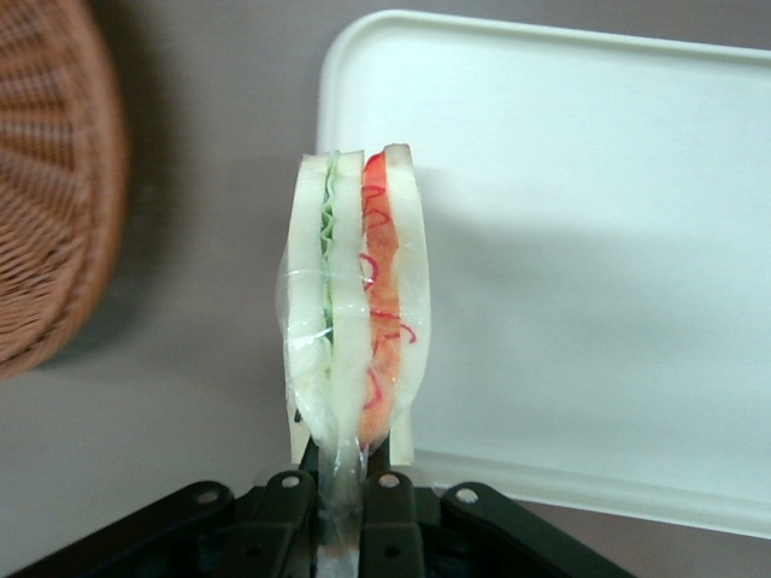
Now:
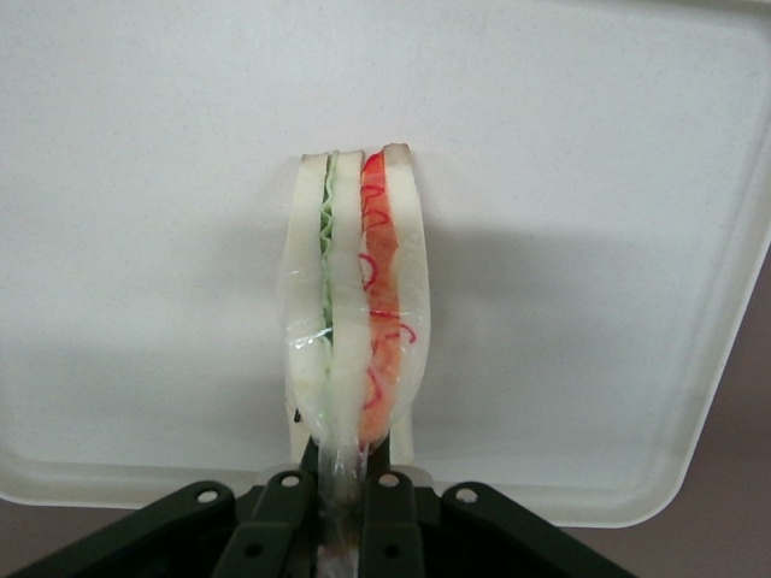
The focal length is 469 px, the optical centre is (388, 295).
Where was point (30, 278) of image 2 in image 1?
hidden
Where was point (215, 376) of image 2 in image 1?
[506, 385]
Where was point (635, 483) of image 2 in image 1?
out of view
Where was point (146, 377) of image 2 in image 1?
[450, 381]
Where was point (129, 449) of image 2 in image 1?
[422, 437]
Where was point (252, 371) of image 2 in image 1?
[538, 383]
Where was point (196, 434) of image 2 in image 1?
[479, 430]
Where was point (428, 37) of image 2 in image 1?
[753, 121]
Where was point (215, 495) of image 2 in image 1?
on the gripper
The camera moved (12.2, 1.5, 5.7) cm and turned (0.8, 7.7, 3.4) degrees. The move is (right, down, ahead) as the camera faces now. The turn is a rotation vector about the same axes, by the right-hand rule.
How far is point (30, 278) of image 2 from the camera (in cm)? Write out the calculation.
Same point in image 1: hidden, so can't triangulate
Depth ≈ 21.2 cm
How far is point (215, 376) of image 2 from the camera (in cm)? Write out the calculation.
Same point in image 1: (506, 385)
Lens distortion: small
Without the rotation = (506, 385) rotated by (-0.8, -7.7, -3.4) degrees = (446, 384)
Shift in x = 446 - 215 = 231 px
Pixels from centre = 446 - 388 = 58 px
Depth = (focal length × move right - pixels from centre × move ahead) / shift = (469 × 12.2 - 58 × 5.7) / 231 = (5721.8 - 330.6) / 231 = 5391.2 / 231 = 23.3 cm
